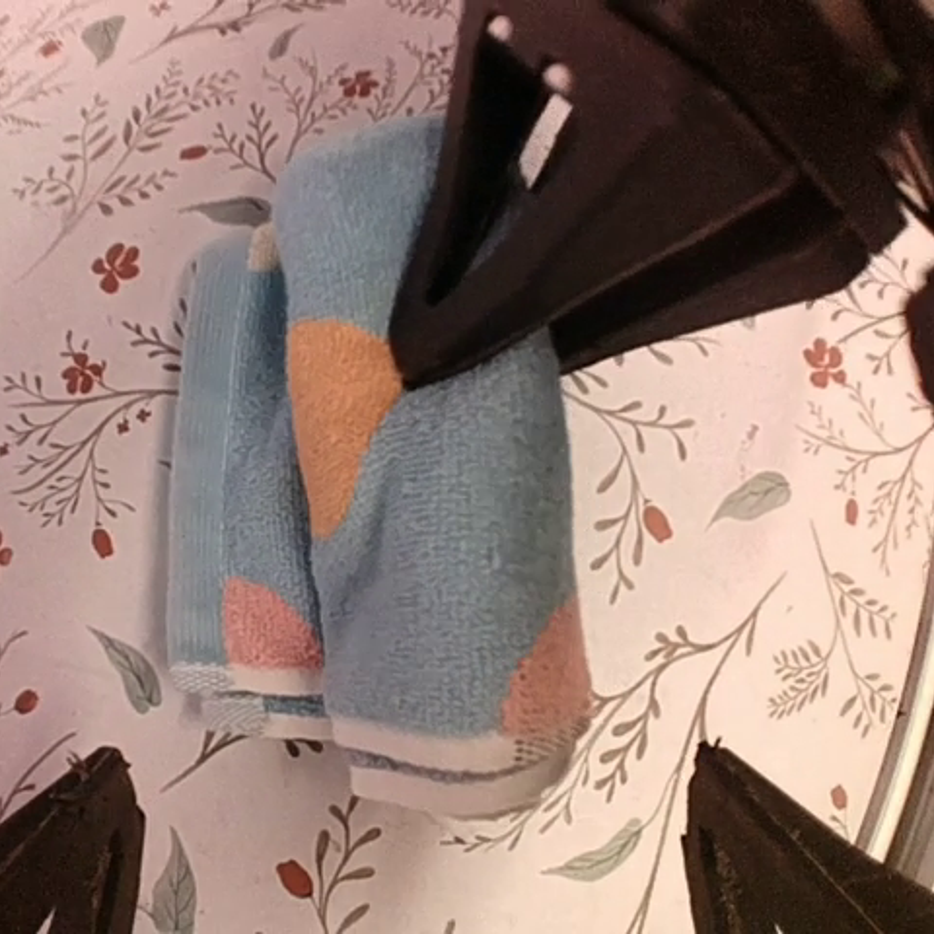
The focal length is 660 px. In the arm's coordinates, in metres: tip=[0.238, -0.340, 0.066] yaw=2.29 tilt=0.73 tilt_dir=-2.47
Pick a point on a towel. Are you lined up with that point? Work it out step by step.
Towel: pixel (374, 582)
Spot straight below the gripper: (410, 780)
Gap right in the image ≈ -0.007 m
Gap up in the image ≈ 0.034 m
Image right, in the arm's axes = (cos(yaw), sin(yaw)) = (cos(2.29), sin(2.29)) = (-0.659, 0.752)
Image up, in the arm's axes = (-sin(yaw), cos(yaw)) = (-0.752, -0.659)
Move = gap right × image right + gap up × image up = -0.007 × (-0.659, 0.752) + 0.034 × (-0.752, -0.659) = (-0.021, -0.028) m
Goal = tip + move = (0.238, -0.340) + (-0.021, -0.028) = (0.217, -0.368) m
Distance to move = √((-0.021)² + (-0.028)²) = 0.035 m
Lined up (within 0.02 m)? 0.035 ≥ 0.02, so no
